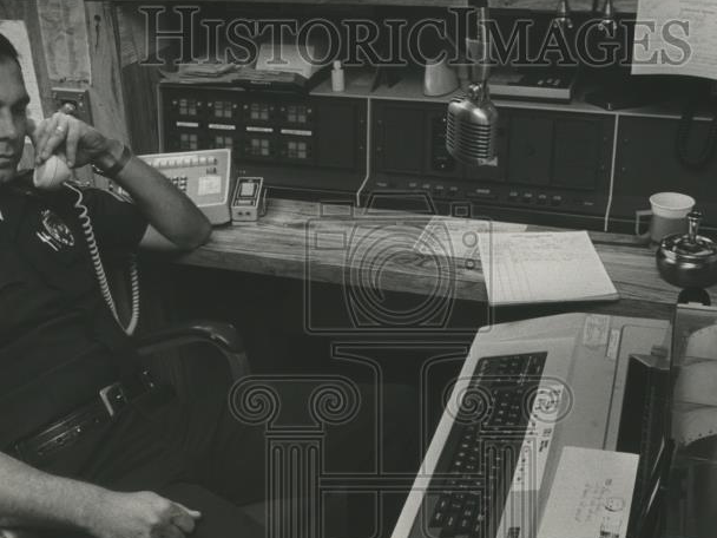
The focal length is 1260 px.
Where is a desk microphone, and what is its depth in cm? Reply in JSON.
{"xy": [474, 104], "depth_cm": 168.3}
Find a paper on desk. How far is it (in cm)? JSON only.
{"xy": [543, 268], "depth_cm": 201.0}
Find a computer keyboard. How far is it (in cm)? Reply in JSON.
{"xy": [471, 480], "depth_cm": 157.7}
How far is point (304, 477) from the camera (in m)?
1.943
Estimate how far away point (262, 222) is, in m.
2.225
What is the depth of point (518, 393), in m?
1.704
